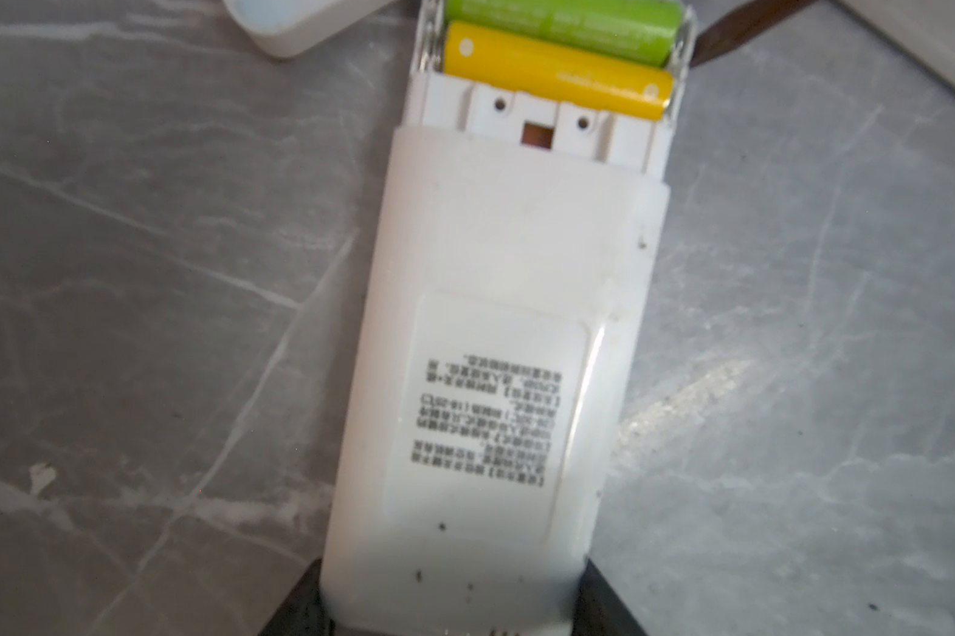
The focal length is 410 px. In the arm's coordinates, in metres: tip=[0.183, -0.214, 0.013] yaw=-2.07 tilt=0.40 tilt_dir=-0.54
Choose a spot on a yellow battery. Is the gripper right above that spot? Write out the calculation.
Yellow battery: pixel (516, 62)
Spot straight below the gripper: (447, 584)
Error right in the image ≈ 0.013 m
Error up in the image ≈ 0.102 m
Image right, in the arm's axes = (cos(yaw), sin(yaw)) = (cos(-2.07), sin(-2.07)) = (-0.479, -0.878)
Image up, in the arm's axes = (-sin(yaw), cos(yaw)) = (0.878, -0.479)
Move = error right × image right + error up × image up = 0.013 × (-0.479, -0.878) + 0.102 × (0.878, -0.479) = (0.083, -0.060) m
Target = tip + move = (0.183, -0.214) + (0.083, -0.060) = (0.266, -0.274) m
Length of the move = √(0.083² + (-0.060)²) = 0.102 m
Lined up (within 0.02 m)? 0.102 ≥ 0.02, so no
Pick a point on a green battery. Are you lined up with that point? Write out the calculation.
Green battery: pixel (625, 25)
Spot straight below the gripper: (447, 584)
Error right in the image ≈ 0.033 m
Error up in the image ≈ 0.107 m
Image right, in the arm's axes = (cos(yaw), sin(yaw)) = (cos(-2.07), sin(-2.07)) = (-0.479, -0.878)
Image up, in the arm's axes = (-sin(yaw), cos(yaw)) = (0.878, -0.479)
Move = error right × image right + error up × image up = 0.033 × (-0.479, -0.878) + 0.107 × (0.878, -0.479) = (0.078, -0.080) m
Target = tip + move = (0.183, -0.214) + (0.078, -0.080) = (0.261, -0.294) m
Length of the move = √(0.078² + (-0.080)²) = 0.112 m
Lined up (within 0.02 m)? 0.112 ≥ 0.02, so no
